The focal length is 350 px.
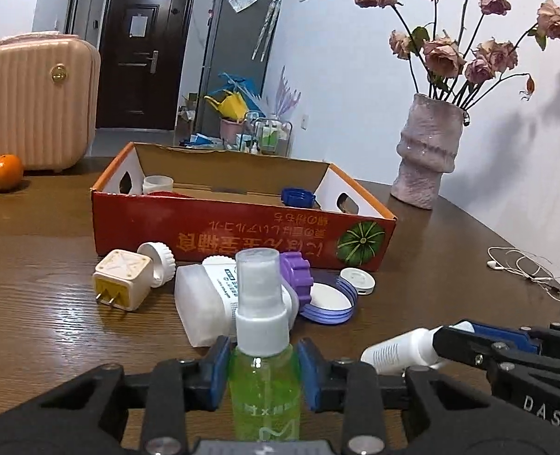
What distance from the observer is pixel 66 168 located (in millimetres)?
524

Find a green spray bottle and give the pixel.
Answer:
[263, 391]

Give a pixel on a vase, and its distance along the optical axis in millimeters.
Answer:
[426, 154], 645 millimeters

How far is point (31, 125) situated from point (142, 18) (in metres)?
4.284

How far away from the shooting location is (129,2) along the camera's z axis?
3461mm

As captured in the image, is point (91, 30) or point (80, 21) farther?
point (91, 30)

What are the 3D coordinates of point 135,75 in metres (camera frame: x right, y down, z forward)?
(-1.835, -2.027, 3.942)

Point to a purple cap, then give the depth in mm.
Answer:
(295, 276), 272 mm

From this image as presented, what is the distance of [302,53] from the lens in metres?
2.027

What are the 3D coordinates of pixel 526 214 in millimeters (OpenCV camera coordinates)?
(535, -42, 616)

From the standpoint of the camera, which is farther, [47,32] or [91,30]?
[91,30]

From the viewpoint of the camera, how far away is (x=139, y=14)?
3576mm

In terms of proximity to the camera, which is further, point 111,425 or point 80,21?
point 80,21

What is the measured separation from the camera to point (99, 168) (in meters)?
0.552

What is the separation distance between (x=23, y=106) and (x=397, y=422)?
0.629 m

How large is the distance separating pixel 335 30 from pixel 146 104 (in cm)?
333.9

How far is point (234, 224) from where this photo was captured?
331 millimetres

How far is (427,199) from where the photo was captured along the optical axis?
689 mm

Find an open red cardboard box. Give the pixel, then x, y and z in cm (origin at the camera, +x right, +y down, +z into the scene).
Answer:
(240, 233), at (-3.8, 0.6, 33.7)

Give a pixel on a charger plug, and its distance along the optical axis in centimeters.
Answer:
[122,280], 24.1 centimeters

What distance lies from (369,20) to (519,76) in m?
0.877

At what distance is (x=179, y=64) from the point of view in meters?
4.048

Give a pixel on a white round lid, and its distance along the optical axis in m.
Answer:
(357, 280), 0.354 m
